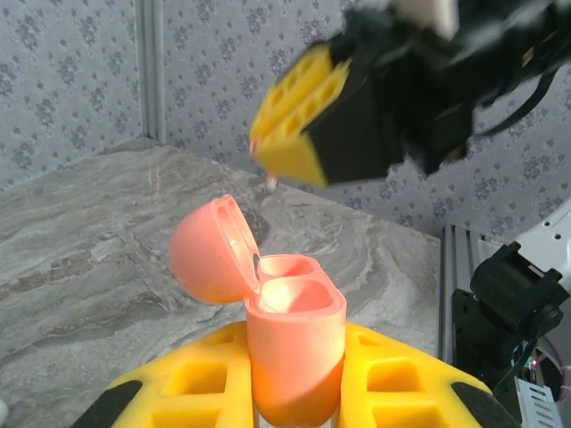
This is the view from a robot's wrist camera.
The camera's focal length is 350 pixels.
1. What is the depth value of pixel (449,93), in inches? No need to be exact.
6 inches or so.
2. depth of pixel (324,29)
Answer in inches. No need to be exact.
Roughly 26 inches.
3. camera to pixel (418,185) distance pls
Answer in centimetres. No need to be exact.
72 centimetres.
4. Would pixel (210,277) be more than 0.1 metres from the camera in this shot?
No
